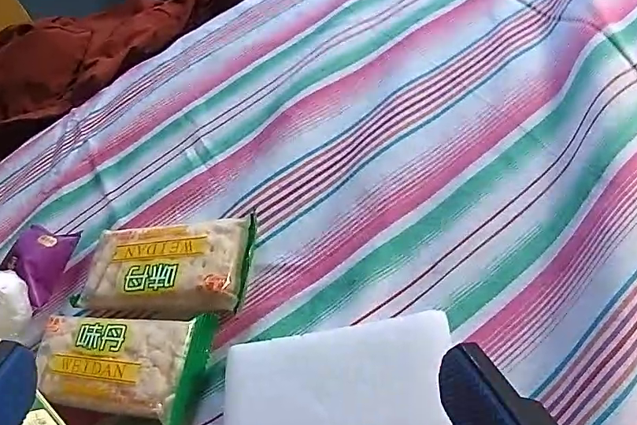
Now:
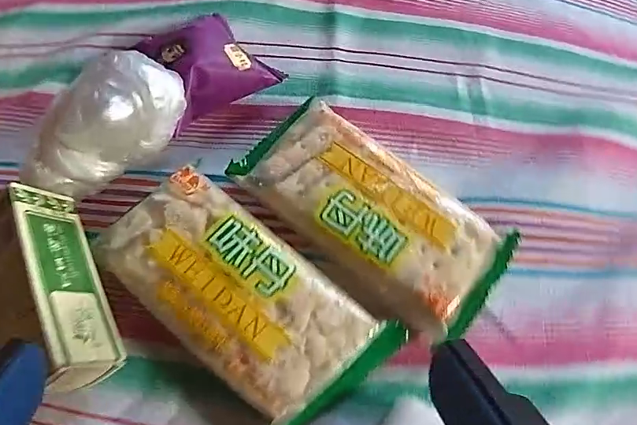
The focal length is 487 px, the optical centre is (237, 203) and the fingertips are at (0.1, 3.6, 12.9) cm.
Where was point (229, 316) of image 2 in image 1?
[104, 375]
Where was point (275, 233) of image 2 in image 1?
[113, 317]
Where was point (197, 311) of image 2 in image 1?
[87, 384]
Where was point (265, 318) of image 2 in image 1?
[122, 362]
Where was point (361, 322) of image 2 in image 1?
[179, 328]
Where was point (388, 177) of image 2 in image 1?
[153, 241]
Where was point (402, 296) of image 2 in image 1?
[193, 297]
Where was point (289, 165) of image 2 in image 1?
[98, 276]
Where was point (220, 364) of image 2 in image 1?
[115, 405]
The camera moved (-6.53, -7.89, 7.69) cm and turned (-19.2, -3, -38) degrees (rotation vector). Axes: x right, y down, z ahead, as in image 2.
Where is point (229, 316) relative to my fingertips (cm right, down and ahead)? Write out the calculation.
Same point in image 1: (104, 375)
Lens distortion: noticeable, but triangulation still works here
With the camera's turn undone = (104, 375) rotated by (19.2, 3, 38) degrees = (110, 112)
Shift in y = 112 − 316 = -204 px
Pixels from centre = 112 − 203 = -91 px
Depth = (focal length × move down − pixels from centre × move ahead) ÷ shift = (487 × (-7.89) − (-91) × 7.69) ÷ (-204) = (-3842.43 − (-699.79)) ÷ (-204) = -3142.64 ÷ (-204) = 15.4 cm
Right of the camera = (x − centre x) × depth ÷ focal length = (229 − 237) × 15.4 ÷ 487 = -0.3 cm
Down from the camera = (y − centre y) × depth ÷ focal length = (316 − 203) × 15.4 ÷ 487 = 3.6 cm
Offset = (right, down, depth) − fingertips = (-0.3, 3.6, 15.4) − (0.1, 3.6, 12.9) = (-0.4, 0.0, 2.5) cm
Is that point where the fingertips would close? no
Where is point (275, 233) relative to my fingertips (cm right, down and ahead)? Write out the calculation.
Same point in image 1: (113, 317)
Lens distortion: small
With the camera's turn undone = (113, 317) rotated by (19.2, 3, 38) degrees = (147, 71)
Shift in y = 71 − 233 = -162 px
Pixels from centre = 71 − 203 = -132 px
Depth = (focal length × move down − pixels from centre × move ahead) ÷ shift = (487 × (-7.89) − (-132) × 7.69) ÷ (-162) = (-3842.43 − (-1015.08)) ÷ (-162) = -2827.35 ÷ (-162) = 17.5 cm
Right of the camera = (x − centre x) × depth ÷ focal length = (275 − 237) × 17.5 ÷ 487 = 1.4 cm
Down from the camera = (y − centre y) × depth ÷ focal length = (233 − 203) × 17.5 ÷ 487 = 1.1 cm
Offset = (right, down, depth) − fingertips = (1.4, 1.1, 17.5) − (0.1, 3.6, 12.9) = (1.3, -2.5, 4.6) cm
Is that point where the fingertips would close? no
